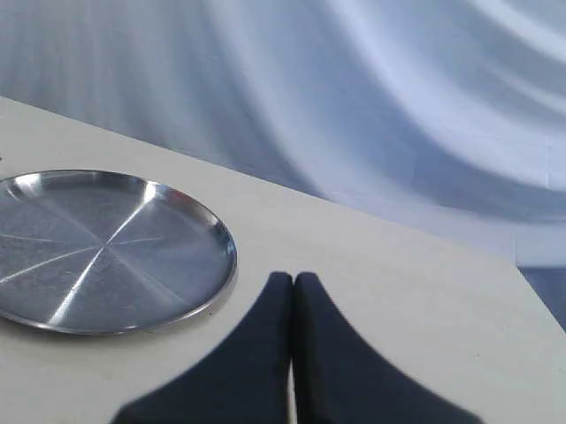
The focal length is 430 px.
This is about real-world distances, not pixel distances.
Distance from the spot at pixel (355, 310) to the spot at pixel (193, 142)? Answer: 723 millimeters.
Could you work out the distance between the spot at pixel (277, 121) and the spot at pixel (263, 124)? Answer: 33 millimeters.
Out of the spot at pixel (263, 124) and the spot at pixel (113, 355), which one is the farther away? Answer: The spot at pixel (263, 124).
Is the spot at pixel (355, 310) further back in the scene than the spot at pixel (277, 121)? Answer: No.
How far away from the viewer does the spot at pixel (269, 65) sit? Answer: 977 millimeters.
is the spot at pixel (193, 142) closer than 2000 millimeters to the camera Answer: Yes.
